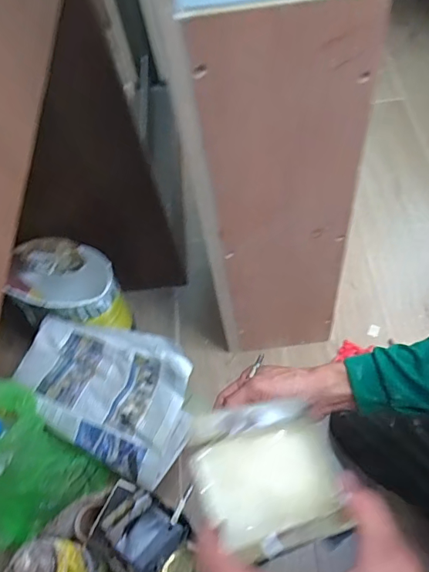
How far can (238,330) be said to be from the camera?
0.79 metres

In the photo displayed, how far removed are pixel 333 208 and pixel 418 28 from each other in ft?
2.86

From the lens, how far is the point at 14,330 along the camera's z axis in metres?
0.88

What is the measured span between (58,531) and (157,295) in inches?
18.42

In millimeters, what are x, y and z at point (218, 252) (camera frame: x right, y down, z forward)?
(9, -40, 619)

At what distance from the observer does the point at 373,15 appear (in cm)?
38.4

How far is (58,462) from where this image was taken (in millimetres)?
667

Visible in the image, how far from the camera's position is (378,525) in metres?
0.22

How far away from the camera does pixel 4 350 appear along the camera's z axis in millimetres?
880

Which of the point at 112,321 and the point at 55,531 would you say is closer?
the point at 55,531

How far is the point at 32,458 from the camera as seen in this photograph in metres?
0.64

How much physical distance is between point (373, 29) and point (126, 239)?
1.940 feet

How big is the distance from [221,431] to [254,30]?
315 millimetres

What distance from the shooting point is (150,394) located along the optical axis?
2.257ft

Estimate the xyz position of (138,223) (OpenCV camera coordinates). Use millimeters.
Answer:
(-129, -105, 854)

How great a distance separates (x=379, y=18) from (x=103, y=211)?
55.7 cm

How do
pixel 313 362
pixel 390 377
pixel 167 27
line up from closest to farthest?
pixel 167 27 → pixel 390 377 → pixel 313 362

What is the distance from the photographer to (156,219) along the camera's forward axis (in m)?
0.84

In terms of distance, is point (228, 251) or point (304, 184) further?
point (228, 251)

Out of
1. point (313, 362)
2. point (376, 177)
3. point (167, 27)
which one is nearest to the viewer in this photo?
point (167, 27)

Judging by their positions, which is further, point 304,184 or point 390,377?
point 304,184

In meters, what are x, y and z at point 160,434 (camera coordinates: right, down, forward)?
(-0.075, 0.215, 0.663)

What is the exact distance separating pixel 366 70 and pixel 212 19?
0.14 m
